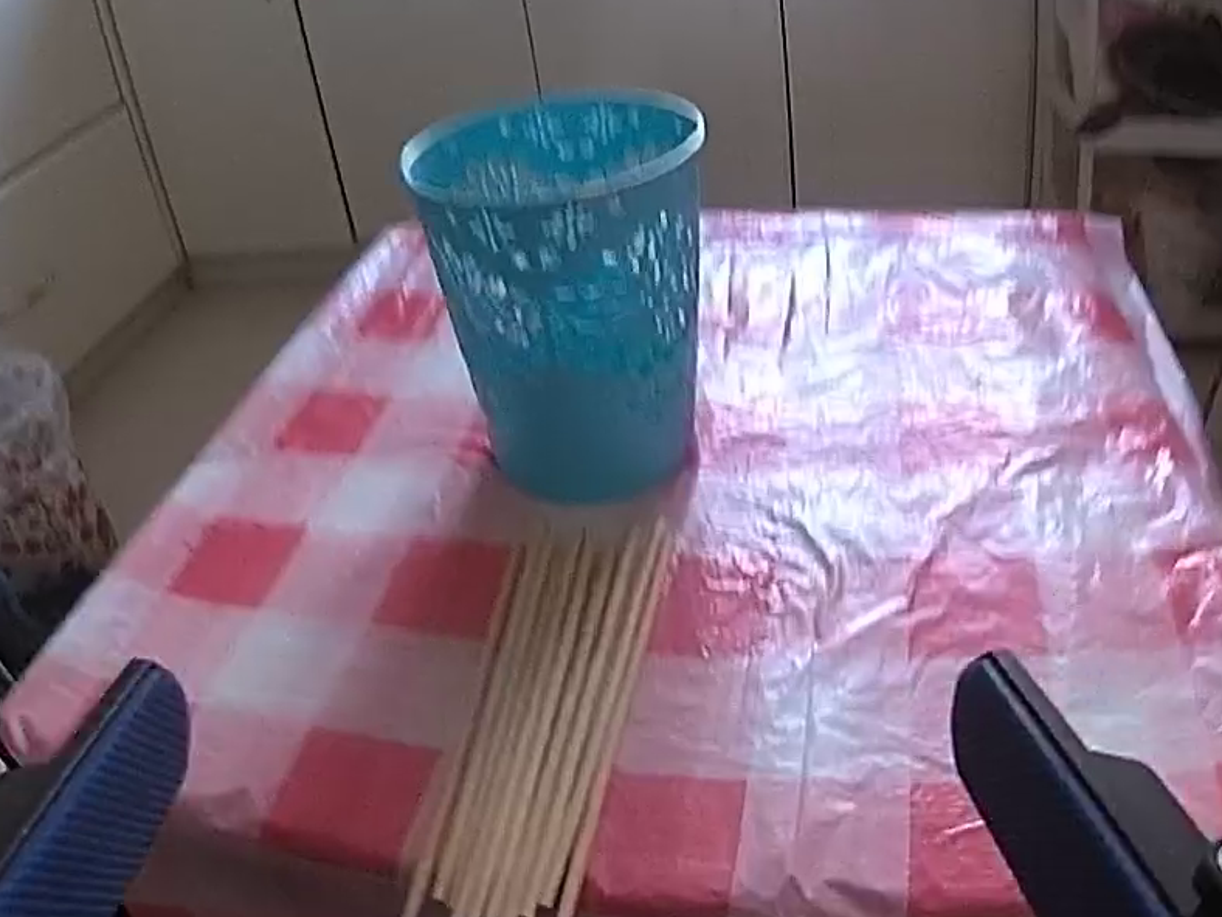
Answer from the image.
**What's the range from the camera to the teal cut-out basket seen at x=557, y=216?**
The camera is 0.349 metres from the teal cut-out basket seen at x=557, y=216.

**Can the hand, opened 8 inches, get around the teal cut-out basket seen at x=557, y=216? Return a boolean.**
True

